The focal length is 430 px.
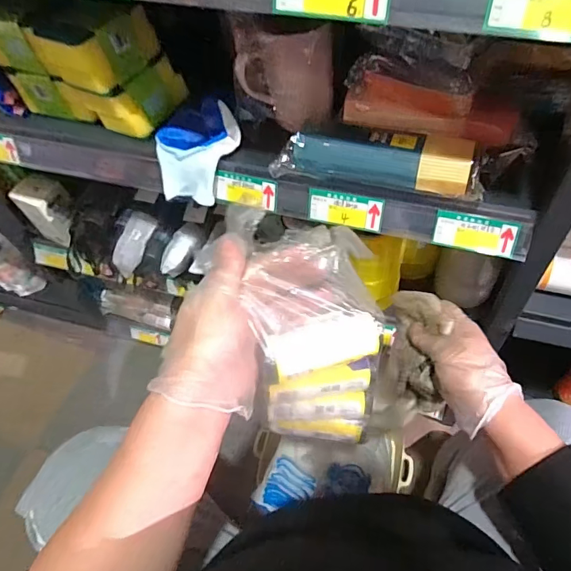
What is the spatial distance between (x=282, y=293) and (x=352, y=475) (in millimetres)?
484

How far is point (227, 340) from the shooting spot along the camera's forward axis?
319 mm

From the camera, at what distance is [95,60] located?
521 mm

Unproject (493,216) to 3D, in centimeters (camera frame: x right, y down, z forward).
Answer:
(23.5, -7.7, 46.0)

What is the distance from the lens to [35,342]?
4.353 ft

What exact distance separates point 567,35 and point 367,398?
34.6cm

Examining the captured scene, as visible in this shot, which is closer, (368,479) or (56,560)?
(56,560)

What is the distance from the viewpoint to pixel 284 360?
0.378 m

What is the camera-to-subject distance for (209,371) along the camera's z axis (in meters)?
0.314

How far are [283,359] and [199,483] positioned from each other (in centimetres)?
11.9

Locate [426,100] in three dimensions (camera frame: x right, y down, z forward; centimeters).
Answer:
(15.8, -20.2, 47.0)

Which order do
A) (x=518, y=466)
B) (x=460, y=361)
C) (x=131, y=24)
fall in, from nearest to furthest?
(x=518, y=466)
(x=460, y=361)
(x=131, y=24)

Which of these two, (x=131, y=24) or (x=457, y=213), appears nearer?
(x=457, y=213)

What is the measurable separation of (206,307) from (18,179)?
66.8 cm

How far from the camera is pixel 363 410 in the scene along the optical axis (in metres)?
0.436

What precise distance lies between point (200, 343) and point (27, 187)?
0.677 meters

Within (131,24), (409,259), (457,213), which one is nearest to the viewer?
(457,213)

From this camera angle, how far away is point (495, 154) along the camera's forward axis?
47.0cm

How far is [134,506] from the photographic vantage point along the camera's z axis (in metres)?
0.310

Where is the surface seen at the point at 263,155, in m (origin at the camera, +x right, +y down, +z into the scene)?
(-0.024, -0.167, 0.584)

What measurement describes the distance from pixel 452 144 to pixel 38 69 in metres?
0.504

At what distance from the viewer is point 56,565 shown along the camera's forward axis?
30.9 centimetres
